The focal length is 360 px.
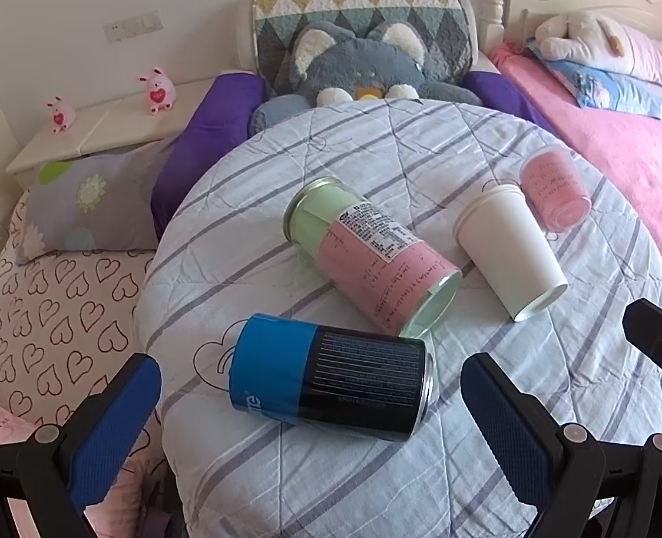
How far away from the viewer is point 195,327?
27.5cm

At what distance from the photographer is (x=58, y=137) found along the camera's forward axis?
3.614ft

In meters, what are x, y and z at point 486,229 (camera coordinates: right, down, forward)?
(0.121, -0.029, 0.262)

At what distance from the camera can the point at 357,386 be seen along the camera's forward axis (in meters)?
0.187

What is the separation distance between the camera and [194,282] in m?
0.304

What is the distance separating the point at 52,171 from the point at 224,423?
48.26 inches

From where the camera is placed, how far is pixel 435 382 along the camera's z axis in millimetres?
242

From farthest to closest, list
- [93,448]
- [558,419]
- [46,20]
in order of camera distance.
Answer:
[46,20] > [558,419] > [93,448]

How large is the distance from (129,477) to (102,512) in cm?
11.8

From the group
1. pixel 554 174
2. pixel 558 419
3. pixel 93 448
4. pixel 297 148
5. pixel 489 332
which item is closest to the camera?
pixel 93 448

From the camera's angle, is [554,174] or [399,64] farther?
[399,64]

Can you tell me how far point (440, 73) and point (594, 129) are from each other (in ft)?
1.581

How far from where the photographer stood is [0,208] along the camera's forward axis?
1249mm

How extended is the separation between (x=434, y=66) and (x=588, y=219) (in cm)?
79.3

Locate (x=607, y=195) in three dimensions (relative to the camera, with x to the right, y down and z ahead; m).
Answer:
(0.350, -0.086, 0.352)

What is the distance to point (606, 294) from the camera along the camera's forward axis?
26.7 centimetres

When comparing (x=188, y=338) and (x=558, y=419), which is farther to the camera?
(x=188, y=338)

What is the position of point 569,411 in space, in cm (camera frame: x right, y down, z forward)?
(17.7, 10.6, 21.1)

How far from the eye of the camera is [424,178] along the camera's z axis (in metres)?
0.377

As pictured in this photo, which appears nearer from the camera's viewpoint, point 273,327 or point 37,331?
point 273,327

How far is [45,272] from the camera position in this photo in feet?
2.918

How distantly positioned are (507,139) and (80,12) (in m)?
1.549
